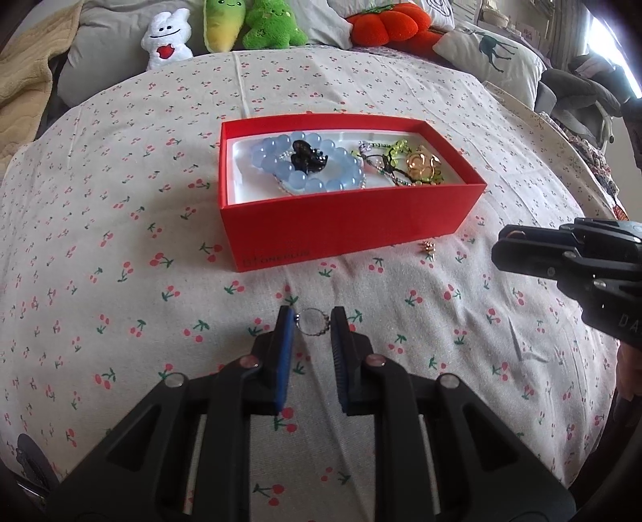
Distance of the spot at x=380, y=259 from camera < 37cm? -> Yep
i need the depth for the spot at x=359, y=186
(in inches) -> 5.9in
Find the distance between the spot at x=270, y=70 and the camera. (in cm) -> 30.4cm
